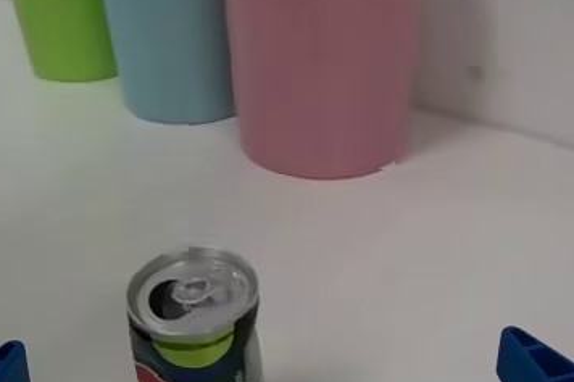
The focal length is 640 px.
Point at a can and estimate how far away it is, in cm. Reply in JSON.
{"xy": [197, 369], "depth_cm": 23.5}
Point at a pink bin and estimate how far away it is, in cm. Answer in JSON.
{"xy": [321, 10], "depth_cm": 44.1}
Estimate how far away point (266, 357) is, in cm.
35.2
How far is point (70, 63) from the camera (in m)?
0.70
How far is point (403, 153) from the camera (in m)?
0.54
